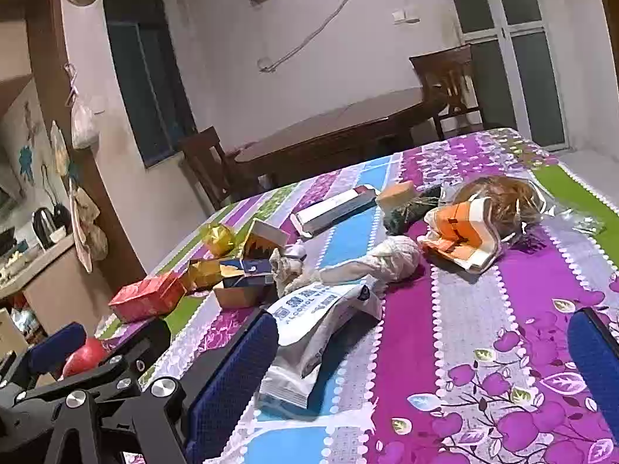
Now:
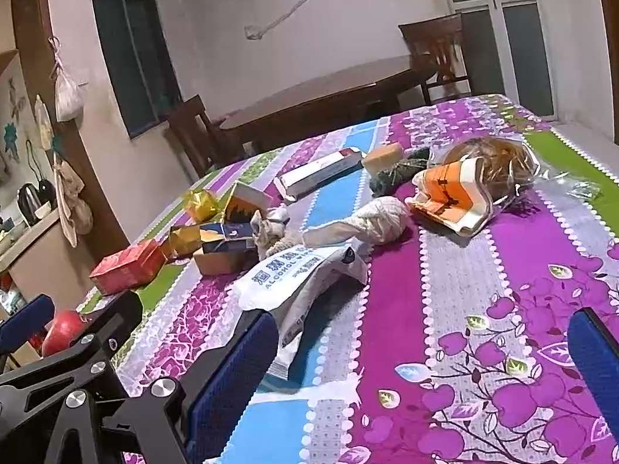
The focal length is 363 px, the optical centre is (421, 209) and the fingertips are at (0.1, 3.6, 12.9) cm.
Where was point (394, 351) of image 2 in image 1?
[407, 382]
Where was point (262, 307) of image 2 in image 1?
[282, 340]
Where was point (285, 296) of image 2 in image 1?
[304, 331]
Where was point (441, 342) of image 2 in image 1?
[450, 374]
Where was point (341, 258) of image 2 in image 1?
[357, 295]
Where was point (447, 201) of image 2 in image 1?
[458, 239]
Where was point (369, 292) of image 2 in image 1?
[383, 327]
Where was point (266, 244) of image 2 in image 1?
[284, 281]
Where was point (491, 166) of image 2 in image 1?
[499, 204]
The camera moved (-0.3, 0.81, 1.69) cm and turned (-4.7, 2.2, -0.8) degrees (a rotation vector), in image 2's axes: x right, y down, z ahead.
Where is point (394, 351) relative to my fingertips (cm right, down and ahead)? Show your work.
Same point in image 1: (407, 382)
Lens distortion: too large to triangulate
Estimated depth: about 21.5 cm
Right of the camera: about -1.7 cm
Down from the camera: about 8.9 cm
Offset = (right, down, depth) - fingertips = (-1.7, 8.9, 21.5) - (0.1, 3.6, 12.9) = (-1.8, 5.3, 8.6) cm
Between the fingers? no
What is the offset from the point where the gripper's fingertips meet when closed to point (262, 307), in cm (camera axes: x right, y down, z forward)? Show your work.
Same point in image 1: (282, 340)
Lens distortion: too large to triangulate
Estimated depth: about 21.6 cm
Right of the camera: about -10.5 cm
Down from the camera: about 6.5 cm
Offset = (right, down, depth) - fingertips = (-10.5, 6.5, 21.6) - (0.1, 3.6, 12.9) = (-10.6, 2.9, 8.7) cm
Between the fingers? no
